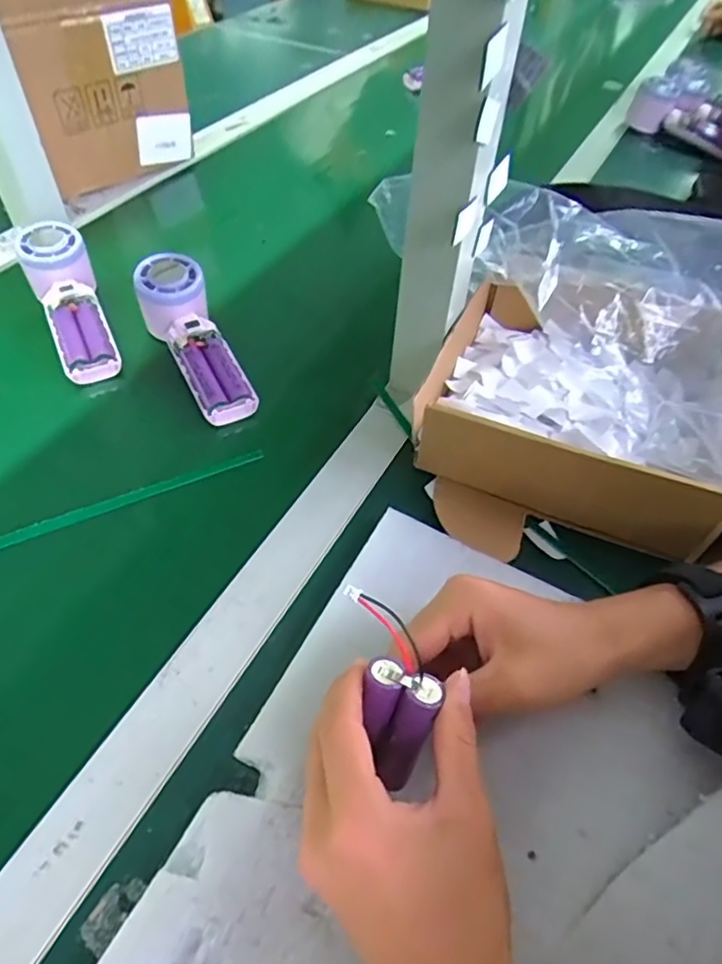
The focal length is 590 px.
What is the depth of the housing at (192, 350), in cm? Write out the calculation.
Opposite edges: (154, 254), (230, 425)
Actual span ≈ 15.5 cm
Span in pixels = sqrt((230 - 154)^2 + (425 - 254)^2) = 187 px
Depth = focal length * actual span / span in pixels = 590 * 15.5 / 187 = 48.9 cm
